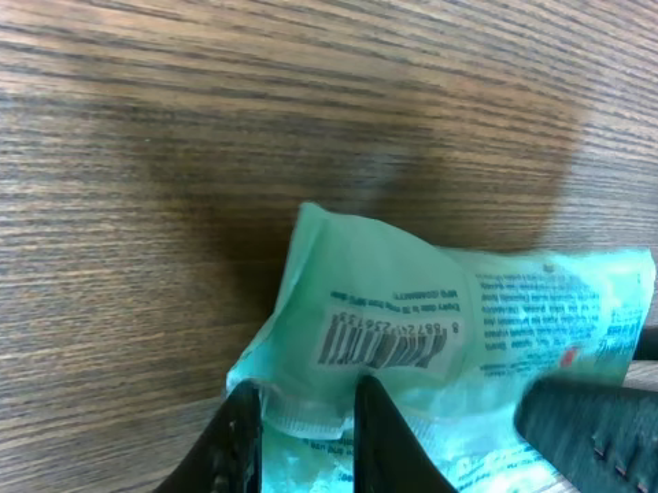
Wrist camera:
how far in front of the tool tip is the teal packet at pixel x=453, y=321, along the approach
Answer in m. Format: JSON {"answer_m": 0.011}
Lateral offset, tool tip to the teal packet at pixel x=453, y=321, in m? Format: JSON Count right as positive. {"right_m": 0.033}
